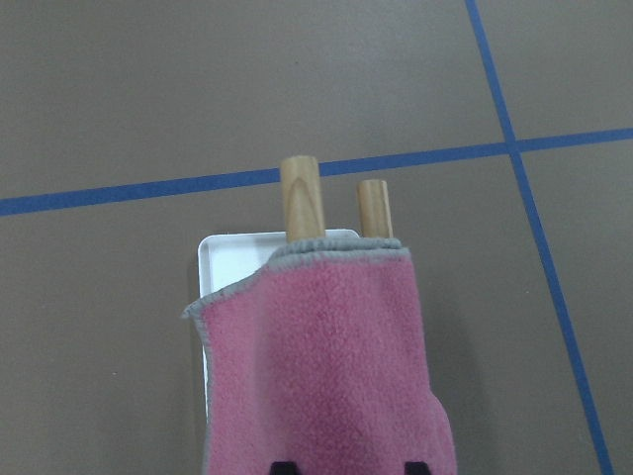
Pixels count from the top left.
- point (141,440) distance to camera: 25.7 cm.
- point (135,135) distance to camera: 29.2 cm.
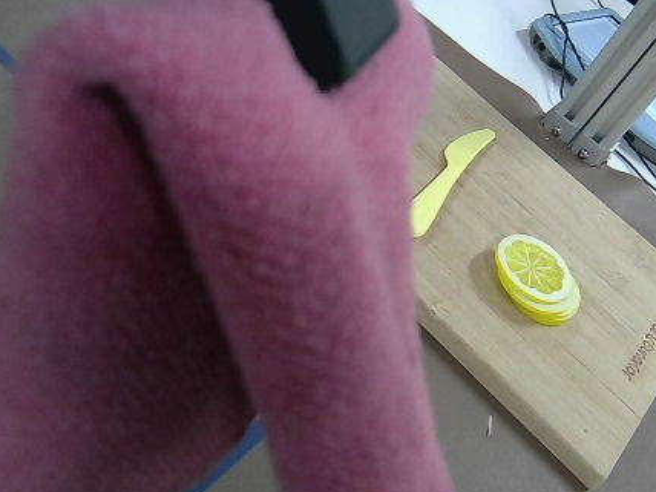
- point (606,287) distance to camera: 53.1 cm.
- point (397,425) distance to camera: 9.6 cm.
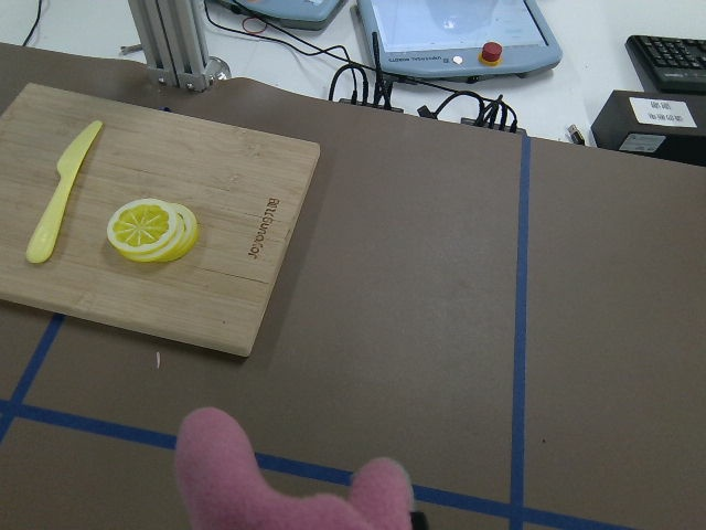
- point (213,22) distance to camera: 82.2 cm.
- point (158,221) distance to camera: 45.0 cm.
